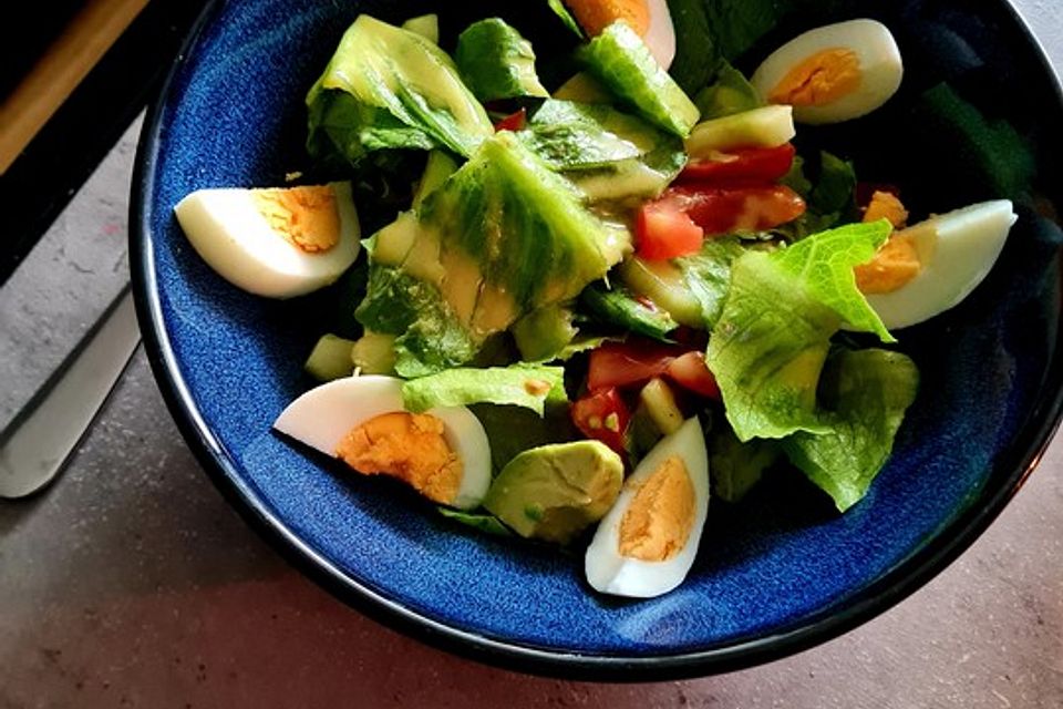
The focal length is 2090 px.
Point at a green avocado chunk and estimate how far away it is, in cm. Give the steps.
Position in the image: (556, 490)
Edge pixels: (488, 511), (622, 468)
Size in the image = sqrt((622 - 488)^2 + (511 - 468)^2) = 141 px
True size ≈ 3.5 cm
Depth = focal length * true size / size in the image = 2090 * 3.5 / 141 = 51.9 cm
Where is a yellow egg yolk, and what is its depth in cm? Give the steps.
Position in the image: (405, 453)
Edge pixels: (350, 432), (461, 474)
Size in the image = sqrt((461 - 350)^2 + (474 - 432)^2) = 119 px
True size ≈ 3.0 cm
Depth = focal length * true size / size in the image = 2090 * 3.0 / 119 = 52.7 cm
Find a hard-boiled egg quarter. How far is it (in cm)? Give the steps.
Position in the image: (393, 438)
Edge pixels: (291, 402), (488, 471)
Size in the image = sqrt((488 - 291)^2 + (471 - 402)^2) = 209 px
True size ≈ 5.2 cm
Depth = focal length * true size / size in the image = 2090 * 5.2 / 209 = 52.0 cm
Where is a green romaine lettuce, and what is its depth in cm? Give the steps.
Position in the image: (483, 258)
Edge pixels: (370, 329), (578, 194)
Size in the image = sqrt((578 - 370)^2 + (329 - 194)^2) = 248 px
True size ≈ 6.3 cm
Depth = focal length * true size / size in the image = 2090 * 6.3 / 248 = 53.1 cm
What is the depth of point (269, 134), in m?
0.553
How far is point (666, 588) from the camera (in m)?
0.521
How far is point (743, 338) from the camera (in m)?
0.539
